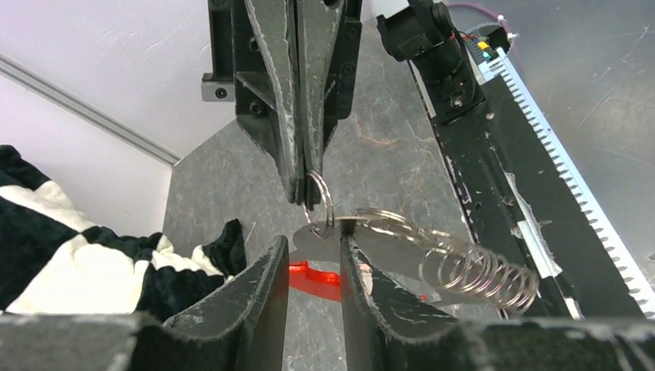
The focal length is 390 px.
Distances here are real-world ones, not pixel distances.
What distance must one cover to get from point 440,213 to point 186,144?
0.812 m

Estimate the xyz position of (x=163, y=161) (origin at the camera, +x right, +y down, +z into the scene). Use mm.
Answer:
(-473, -69, 1111)

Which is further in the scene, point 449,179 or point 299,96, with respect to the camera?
point 449,179

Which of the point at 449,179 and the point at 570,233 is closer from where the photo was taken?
the point at 570,233

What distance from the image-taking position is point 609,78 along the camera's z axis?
0.460 meters

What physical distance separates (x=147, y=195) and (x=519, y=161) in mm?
892

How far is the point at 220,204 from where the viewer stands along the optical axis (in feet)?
2.805

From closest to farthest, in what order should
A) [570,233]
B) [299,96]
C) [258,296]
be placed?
[258,296] < [299,96] < [570,233]

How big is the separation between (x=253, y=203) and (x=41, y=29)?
58.5cm

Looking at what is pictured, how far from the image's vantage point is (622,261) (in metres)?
0.372

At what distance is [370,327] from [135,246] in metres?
0.683

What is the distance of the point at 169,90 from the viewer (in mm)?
956

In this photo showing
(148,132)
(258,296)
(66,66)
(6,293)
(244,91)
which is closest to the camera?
(258,296)

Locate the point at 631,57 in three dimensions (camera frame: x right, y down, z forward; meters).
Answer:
(0.347, -0.146, 0.454)

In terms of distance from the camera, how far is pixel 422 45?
0.528 meters

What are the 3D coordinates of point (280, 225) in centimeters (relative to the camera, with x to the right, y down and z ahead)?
(-8.6, 7.3, 70.2)

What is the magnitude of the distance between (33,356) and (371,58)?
0.781 m

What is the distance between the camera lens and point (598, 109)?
45.1 centimetres

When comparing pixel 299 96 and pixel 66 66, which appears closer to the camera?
pixel 299 96

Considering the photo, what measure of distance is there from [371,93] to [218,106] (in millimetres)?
471

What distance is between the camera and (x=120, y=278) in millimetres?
578

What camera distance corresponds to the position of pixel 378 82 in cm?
71.1

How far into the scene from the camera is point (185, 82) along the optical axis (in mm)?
945
